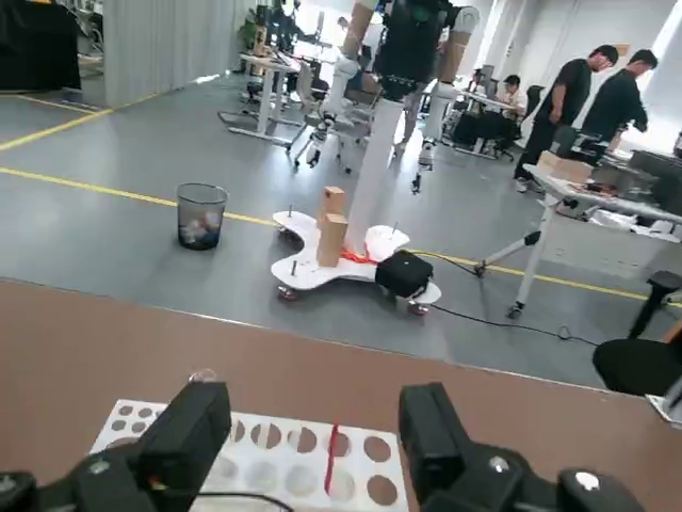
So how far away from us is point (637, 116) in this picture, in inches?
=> About 151.1 in.
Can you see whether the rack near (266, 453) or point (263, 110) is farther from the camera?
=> Point (263, 110).
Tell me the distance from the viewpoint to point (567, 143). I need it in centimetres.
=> About 213.0 cm.
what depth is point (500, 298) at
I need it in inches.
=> About 96.5 in.
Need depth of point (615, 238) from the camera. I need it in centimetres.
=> About 220.7 cm.
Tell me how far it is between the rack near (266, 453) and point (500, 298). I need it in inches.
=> About 93.2 in.
